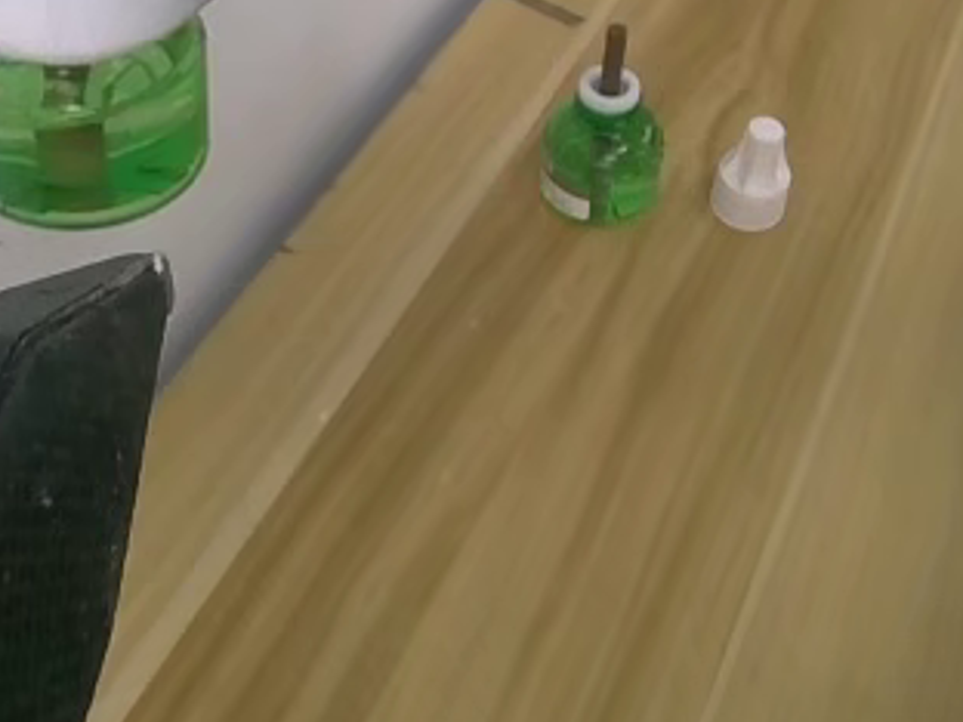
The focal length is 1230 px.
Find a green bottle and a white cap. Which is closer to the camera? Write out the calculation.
Green bottle: at (54, 143), depth: about 18.4 cm
White cap: at (754, 174), depth: about 44.5 cm
Comparison: 18.4 < 44.5
Closer to the camera: green bottle
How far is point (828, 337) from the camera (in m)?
0.421
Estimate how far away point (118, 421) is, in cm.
8.7
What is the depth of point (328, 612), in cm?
35.4
